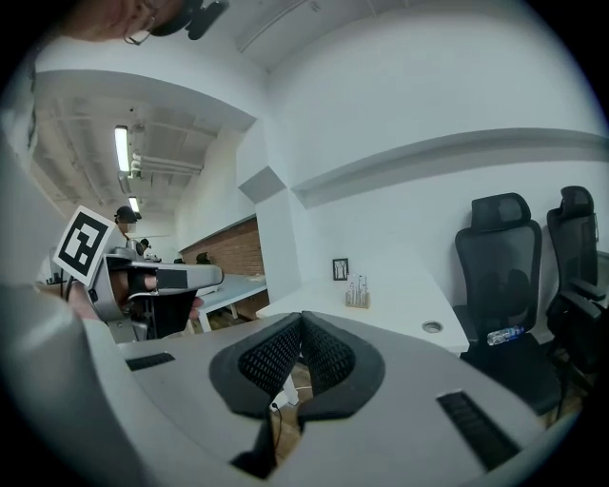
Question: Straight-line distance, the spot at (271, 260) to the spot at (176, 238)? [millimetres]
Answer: 5189

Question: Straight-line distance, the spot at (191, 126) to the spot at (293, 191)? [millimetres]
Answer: 2212

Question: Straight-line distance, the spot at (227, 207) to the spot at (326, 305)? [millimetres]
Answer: 1618

